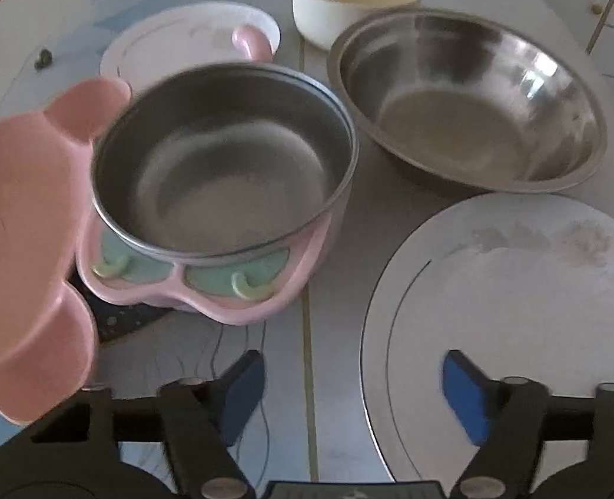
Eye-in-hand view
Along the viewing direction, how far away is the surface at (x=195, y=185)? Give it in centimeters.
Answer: Around 23.5 cm
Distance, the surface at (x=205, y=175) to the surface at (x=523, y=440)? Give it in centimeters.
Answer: Around 20.9 cm
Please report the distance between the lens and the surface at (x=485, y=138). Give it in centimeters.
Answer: Around 29.4 cm
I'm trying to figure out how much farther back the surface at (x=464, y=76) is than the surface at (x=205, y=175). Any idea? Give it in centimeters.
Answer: Around 7.3 cm
